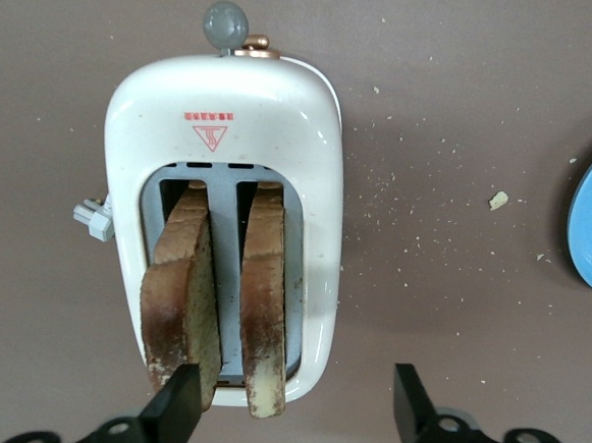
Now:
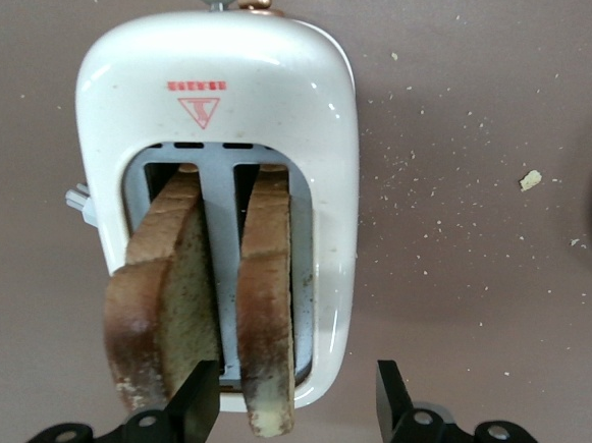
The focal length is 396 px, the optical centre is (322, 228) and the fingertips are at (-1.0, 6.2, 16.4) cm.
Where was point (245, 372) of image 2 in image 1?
[246, 353]
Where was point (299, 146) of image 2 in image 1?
[292, 167]
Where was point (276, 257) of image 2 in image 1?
[273, 257]
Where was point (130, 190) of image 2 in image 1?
[147, 203]
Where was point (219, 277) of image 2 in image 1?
[221, 280]
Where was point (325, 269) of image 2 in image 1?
[313, 272]
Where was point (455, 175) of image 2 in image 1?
[432, 195]
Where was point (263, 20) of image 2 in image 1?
[265, 64]
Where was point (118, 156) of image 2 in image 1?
[139, 173]
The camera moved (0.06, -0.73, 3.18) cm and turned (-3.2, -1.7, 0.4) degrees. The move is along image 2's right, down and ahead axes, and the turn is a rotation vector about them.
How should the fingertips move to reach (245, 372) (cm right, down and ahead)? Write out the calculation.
Match in image 1: (246, 353)
Lens distortion: small
Without the rotation = (246, 353) rotated by (3.2, 1.7, -0.4) degrees = (260, 329)
Shift in y = 329 − 372 = -43 px
Pixels from centre = 329 − 228 = 101 px
Depth = (focal length × move down − pixels from centre × move ahead) / shift = (396 × (-0.73) − 101 × 3.18) / (-43) = (-289.08 − 321.18) / (-43) = -610.26 / (-43) = 14.2 cm
Right of the camera = (x − centre x) × depth / focal length = (245 − 322) × 14.2 / 396 = -2.8 cm
Down from the camera = (y − centre y) × depth / focal length = (372 − 228) × 14.2 / 396 = 5.2 cm
From the fingertips = (right, down, depth) − fingertips = (-2.8, 5.2, 14.2) − (-1.0, 6.2, 16.4) = (-1.8, -1.0, -2.2) cm
If I closed now, would that point be between the fingertips? maybe
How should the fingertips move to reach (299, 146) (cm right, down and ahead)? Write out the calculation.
Match in image 1: (292, 167)
Lens distortion: small
Without the rotation = (292, 167) rotated by (3.2, 1.7, -0.4) degrees = (303, 144)
Shift in x = 303 − 299 = 4 px, too small to triangulate
Estimated depth ≈ 16.9 cm
Right of the camera = (x − centre x) × depth / focal length = (299 − 322) × 16.9 / 396 = -1.0 cm
Down from the camera = (y − centre y) × depth / focal length = (146 − 228) × 16.9 / 396 = -3.5 cm
From the fingertips = (right, down, depth) − fingertips = (-1.0, -3.5, 16.9) − (-1.0, 6.2, 16.4) = (0.0, -9.7, 0.5) cm
If I closed now, would that point be between the fingertips? no
